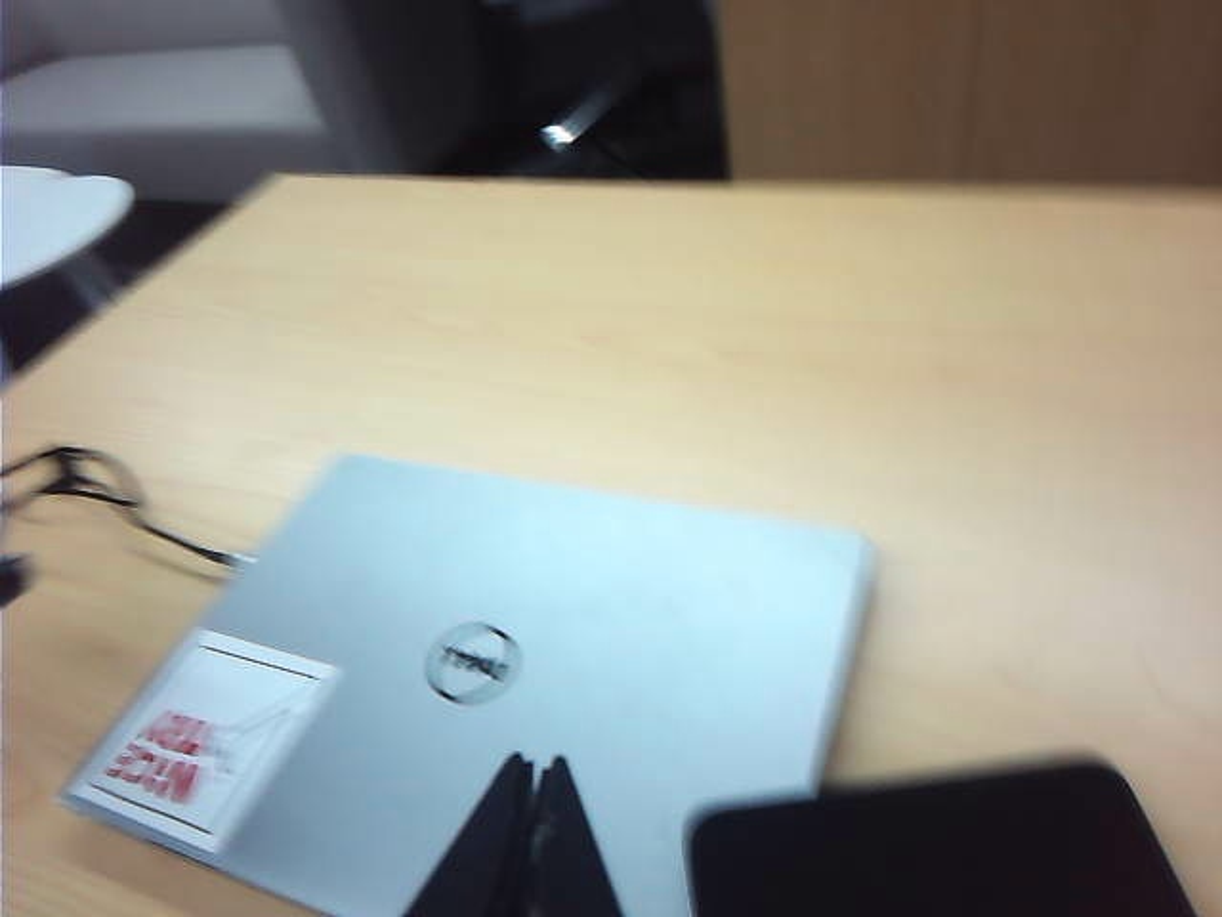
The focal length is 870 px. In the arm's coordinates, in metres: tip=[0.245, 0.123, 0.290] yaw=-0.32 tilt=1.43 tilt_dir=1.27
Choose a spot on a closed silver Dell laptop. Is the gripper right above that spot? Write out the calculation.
Closed silver Dell laptop: at (573, 633)
Going straight down, the gripper lands: below the image
Gap right in the image ~ -0.054 m
Gap up in the image ~ 0.208 m
Image right, in the arm's axes = (cos(yaw), sin(yaw)) = (cos(-0.32), sin(-0.32)) = (0.949, -0.315)
Image up, in the arm's axes = (-sin(yaw), cos(yaw)) = (0.315, 0.949)
Move = gap right * image right + gap up * image up = -0.054 * (0.949, -0.315) + 0.208 * (0.315, 0.949) = (0.014, 0.214) m
Target = tip + move = (0.245, 0.123) + (0.014, 0.214) = (0.259, 0.337) m
Length of the move = sqrt(0.014**2 + 0.214**2) = 0.214 m
Lined up (within 0.02 m)? 0.214 >= 0.02, so no
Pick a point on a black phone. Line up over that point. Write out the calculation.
Black phone: at (946, 839)
Going straight down, the gripper lands: below the image
Gap right in the image ~ 0.090 m
Gap up in the image ~ 0.108 m
Image right, in the arm's axes = (cos(yaw), sin(yaw)) = (cos(-0.32), sin(-0.32)) = (0.949, -0.315)
Image up, in the arm's axes = (-sin(yaw), cos(yaw)) = (0.315, 0.949)
Move = gap right * image right + gap up * image up = 0.090 * (0.949, -0.315) + 0.108 * (0.315, 0.949) = (0.119, 0.074) m
Target = tip + move = (0.245, 0.123) + (0.119, 0.074) = (0.364, 0.197) m
Length of the move = sqrt(0.119**2 + 0.074**2) = 0.140 m
Already lined up (within 0.02 m)? 0.140 >= 0.02, so no
